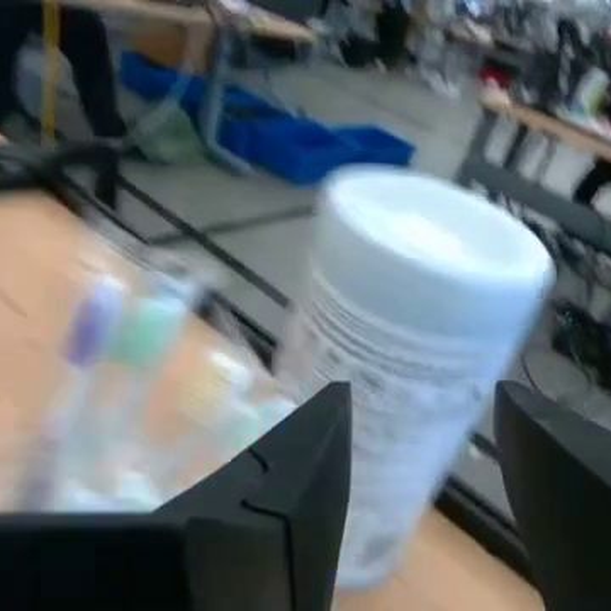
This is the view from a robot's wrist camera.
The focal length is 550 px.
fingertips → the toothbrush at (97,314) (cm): 11.7
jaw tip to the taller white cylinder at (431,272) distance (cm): 9.7
